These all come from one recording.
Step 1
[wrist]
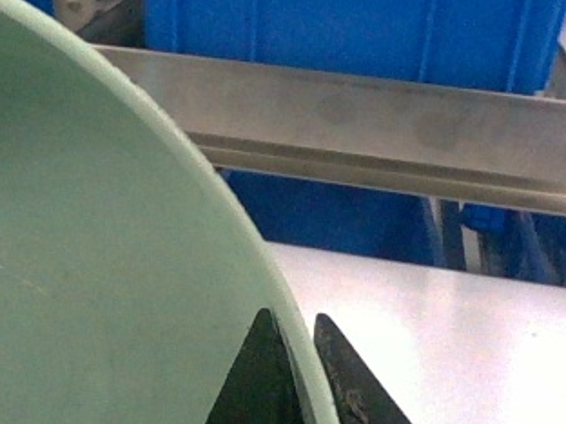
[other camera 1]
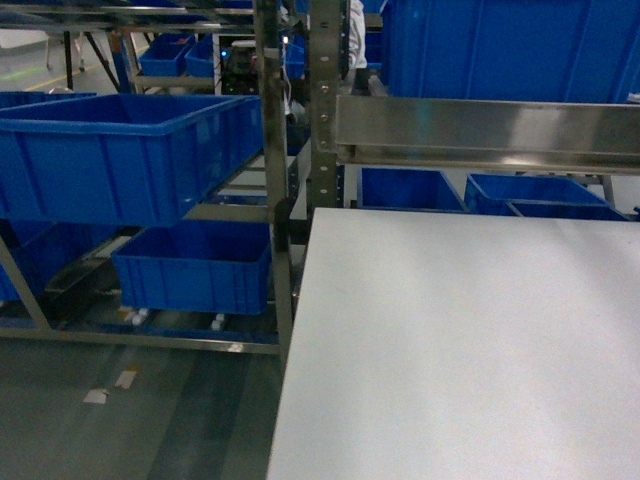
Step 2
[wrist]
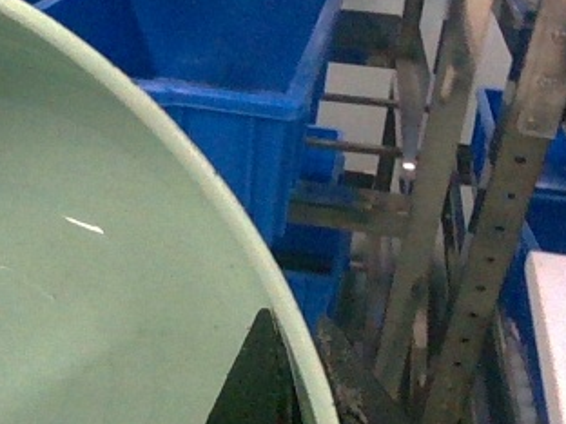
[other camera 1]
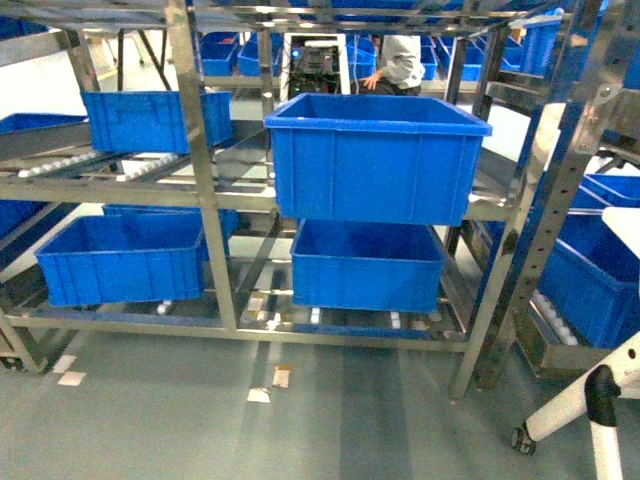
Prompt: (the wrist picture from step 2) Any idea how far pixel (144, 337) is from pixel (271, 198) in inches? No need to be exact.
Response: 25 inches

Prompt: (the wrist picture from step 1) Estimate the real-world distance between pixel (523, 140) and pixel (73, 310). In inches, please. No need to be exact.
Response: 21 inches

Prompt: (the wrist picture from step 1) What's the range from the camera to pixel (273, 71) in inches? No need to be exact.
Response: 23 inches

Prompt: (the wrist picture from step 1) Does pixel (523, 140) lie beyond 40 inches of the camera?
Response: no

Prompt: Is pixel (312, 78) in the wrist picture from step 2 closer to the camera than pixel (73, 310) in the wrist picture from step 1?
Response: no

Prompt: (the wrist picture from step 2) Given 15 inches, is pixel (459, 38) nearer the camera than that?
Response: no

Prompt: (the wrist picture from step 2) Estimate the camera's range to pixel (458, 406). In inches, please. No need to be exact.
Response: 38 inches

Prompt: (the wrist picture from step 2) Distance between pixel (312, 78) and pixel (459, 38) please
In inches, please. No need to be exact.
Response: 6 inches

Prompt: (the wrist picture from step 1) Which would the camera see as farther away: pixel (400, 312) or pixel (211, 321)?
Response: pixel (400, 312)

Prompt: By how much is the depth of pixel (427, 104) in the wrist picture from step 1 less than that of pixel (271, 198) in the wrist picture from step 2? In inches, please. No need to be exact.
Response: 6 inches

